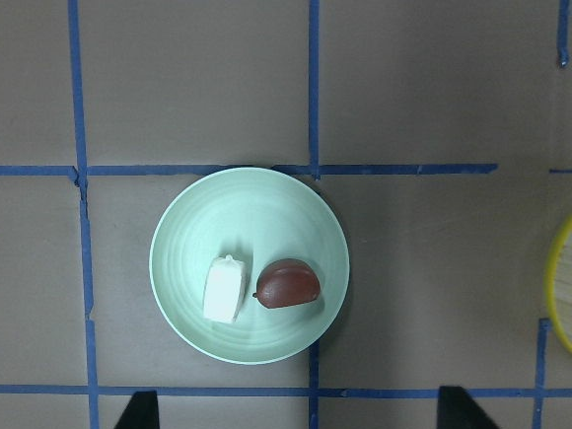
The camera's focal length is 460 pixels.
Determine how far the end effector tips are from the pale green plate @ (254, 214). Use centimetres. Round it.
Answer: 33
